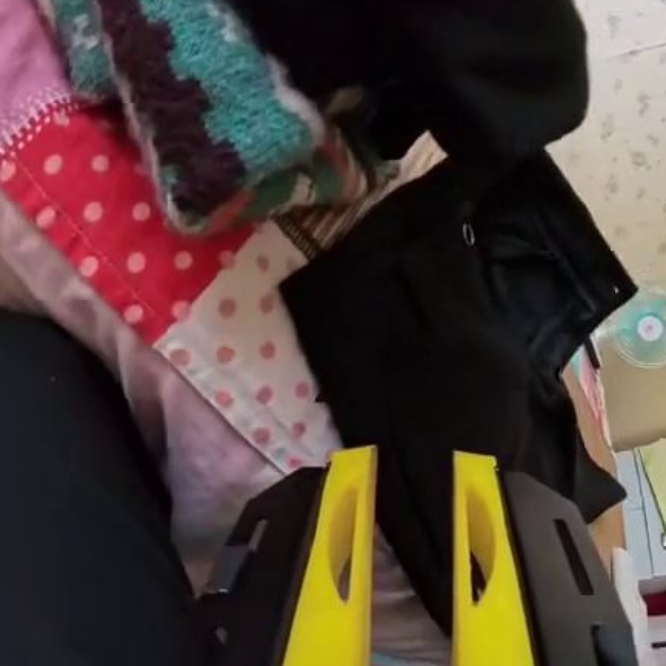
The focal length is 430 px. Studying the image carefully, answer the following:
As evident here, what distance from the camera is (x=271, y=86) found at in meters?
0.17

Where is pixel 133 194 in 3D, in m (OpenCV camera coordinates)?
(-0.094, -0.068, 0.196)

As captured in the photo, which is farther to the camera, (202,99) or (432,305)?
(432,305)

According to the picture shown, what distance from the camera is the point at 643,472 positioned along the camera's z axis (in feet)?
6.92

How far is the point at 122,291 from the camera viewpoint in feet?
0.65

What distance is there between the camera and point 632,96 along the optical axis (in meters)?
1.35

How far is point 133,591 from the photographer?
140 mm

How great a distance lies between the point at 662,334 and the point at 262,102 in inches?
76.98

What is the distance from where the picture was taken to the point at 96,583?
0.427 ft

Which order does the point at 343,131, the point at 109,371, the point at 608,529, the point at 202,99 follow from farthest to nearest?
1. the point at 608,529
2. the point at 343,131
3. the point at 109,371
4. the point at 202,99

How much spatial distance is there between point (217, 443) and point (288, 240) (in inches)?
4.85

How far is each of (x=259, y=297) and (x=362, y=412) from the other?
8.7 cm

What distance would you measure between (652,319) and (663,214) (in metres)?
0.49

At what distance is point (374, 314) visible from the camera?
268 millimetres

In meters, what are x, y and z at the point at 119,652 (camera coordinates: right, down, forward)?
(-0.082, 0.103, 0.117)

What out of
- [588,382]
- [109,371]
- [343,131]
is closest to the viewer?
[109,371]

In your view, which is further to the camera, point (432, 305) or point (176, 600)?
point (432, 305)

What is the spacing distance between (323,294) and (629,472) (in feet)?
9.06

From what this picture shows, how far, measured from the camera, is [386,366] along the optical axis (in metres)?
0.26

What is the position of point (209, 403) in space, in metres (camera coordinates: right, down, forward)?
(-0.065, 0.035, 0.226)

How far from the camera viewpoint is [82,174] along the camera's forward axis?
18.5 centimetres

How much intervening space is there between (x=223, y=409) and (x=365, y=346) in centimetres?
8.9

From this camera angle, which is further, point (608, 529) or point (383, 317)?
point (608, 529)
